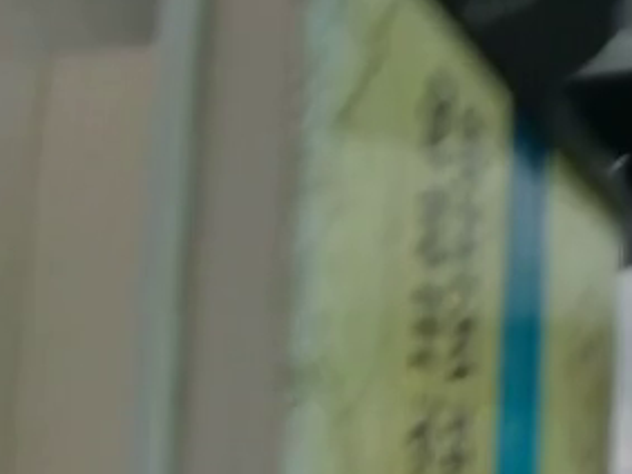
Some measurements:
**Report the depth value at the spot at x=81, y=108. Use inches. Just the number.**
10.5

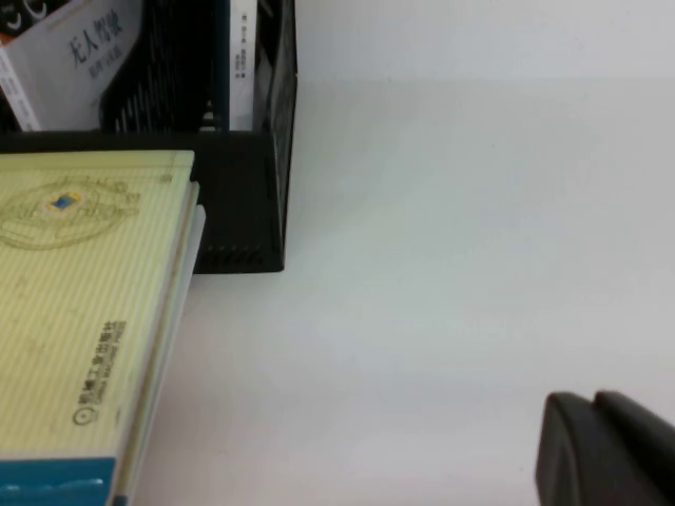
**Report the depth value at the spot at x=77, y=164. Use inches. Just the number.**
12.3

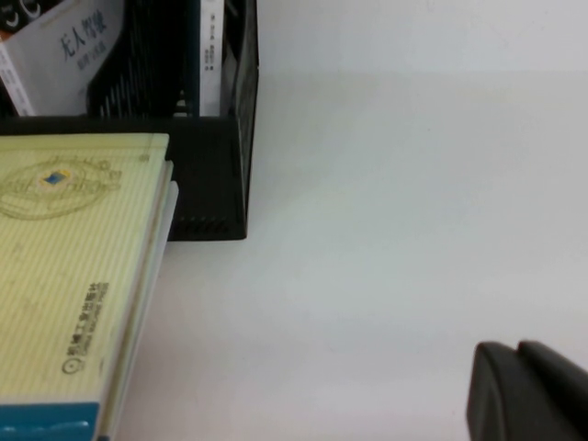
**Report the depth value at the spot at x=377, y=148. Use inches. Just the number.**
18.5

